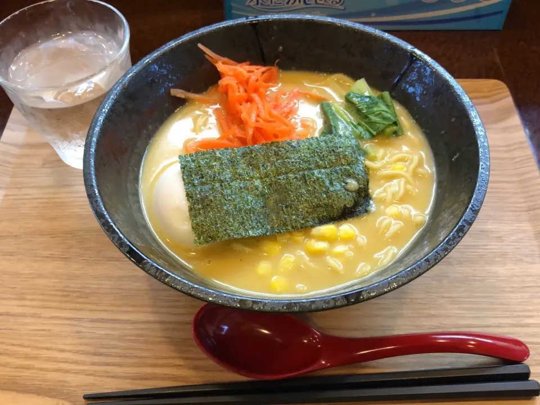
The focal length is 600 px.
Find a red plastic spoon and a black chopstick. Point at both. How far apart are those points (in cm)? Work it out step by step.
Red plastic spoon: pixel (320, 349), depth ~ 30.9 cm
Black chopstick: pixel (332, 384), depth ~ 30.3 cm
Gap in the image plane ~ 1.7 cm
Depth gap = 30.9 - 30.3 = 0.6 cm
Total distance = sqrt(gap in the image plane**2 + depth gap**2) = sqrt(1.7**2 + 0.6**2) = 1.8 cm
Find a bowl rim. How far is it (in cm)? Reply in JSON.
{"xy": [291, 301], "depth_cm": 26.6}
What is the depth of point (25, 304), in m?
0.342
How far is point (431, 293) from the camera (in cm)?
33.6
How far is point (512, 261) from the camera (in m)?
0.347
